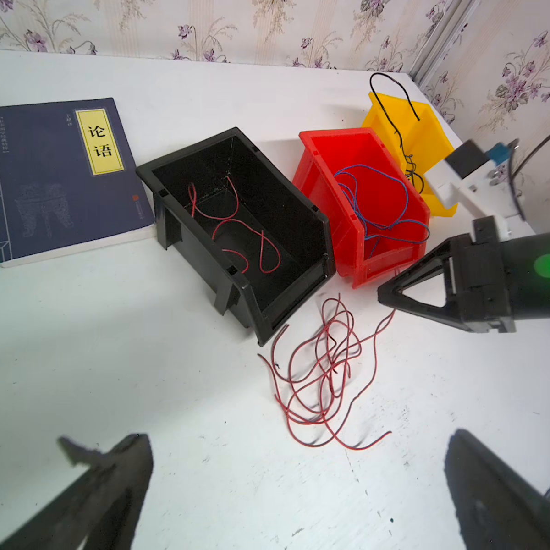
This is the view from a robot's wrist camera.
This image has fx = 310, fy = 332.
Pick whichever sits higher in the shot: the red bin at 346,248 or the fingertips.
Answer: the red bin at 346,248
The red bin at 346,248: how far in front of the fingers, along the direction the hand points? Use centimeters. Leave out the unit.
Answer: 26.5
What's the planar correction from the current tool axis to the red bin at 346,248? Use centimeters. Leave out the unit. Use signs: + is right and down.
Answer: (5.4, 5.0)
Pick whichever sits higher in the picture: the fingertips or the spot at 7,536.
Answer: the fingertips
